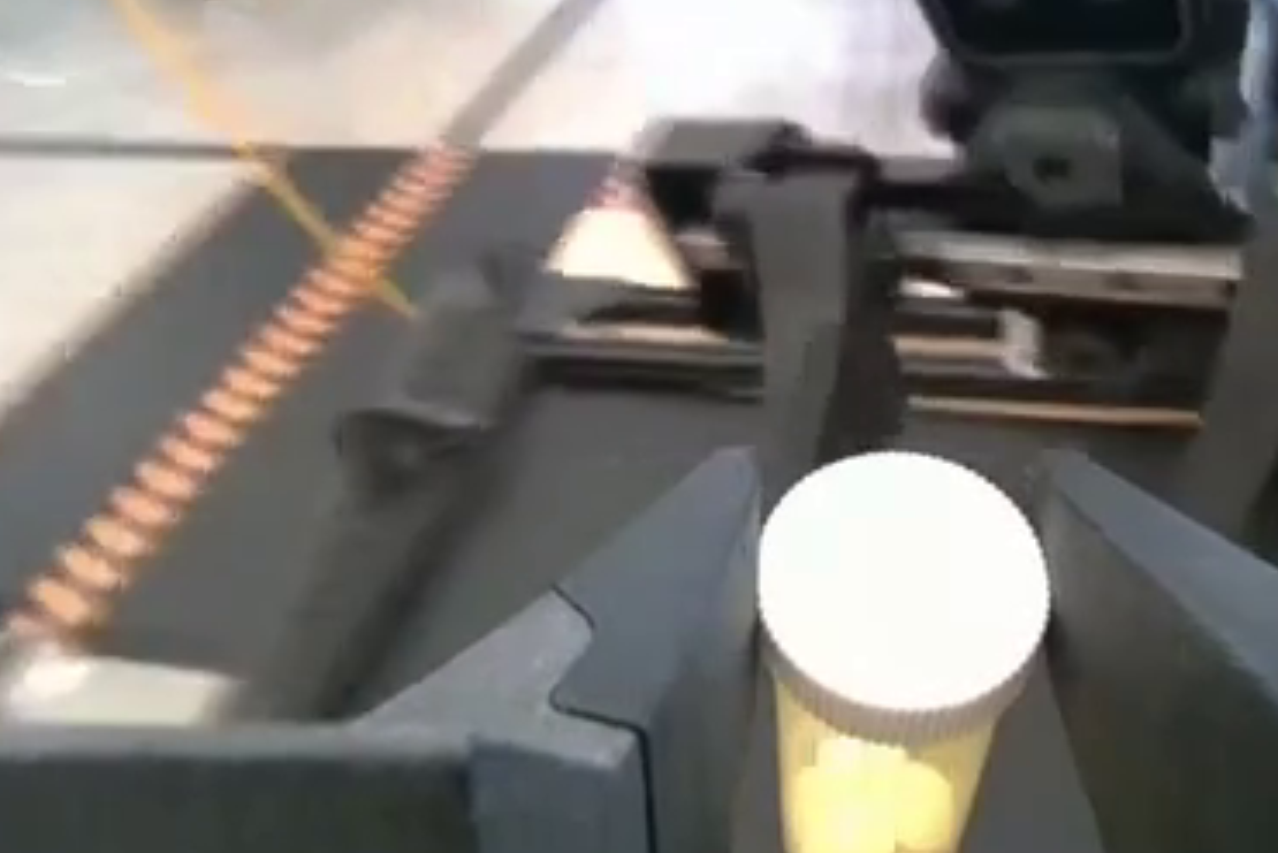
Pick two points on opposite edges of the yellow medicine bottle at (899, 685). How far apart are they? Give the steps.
Physical size ≈ 2.1 cm
Endpoints: (775, 685), (1020, 685)
Size in pixels = 1020 - 775 = 245 px
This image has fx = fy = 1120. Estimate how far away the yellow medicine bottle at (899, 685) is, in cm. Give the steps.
Distance = focal length × physical size / size in pixels = 1120 × 2.1 / 245 = 9.6 cm
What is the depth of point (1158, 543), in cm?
8.2
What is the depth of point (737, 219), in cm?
22.3
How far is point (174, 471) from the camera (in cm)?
183.6
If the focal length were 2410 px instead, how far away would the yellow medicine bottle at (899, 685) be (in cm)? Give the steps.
Distance = focal length × physical size / size in pixels = 2410 × 2.1 / 245 = 20.7 cm
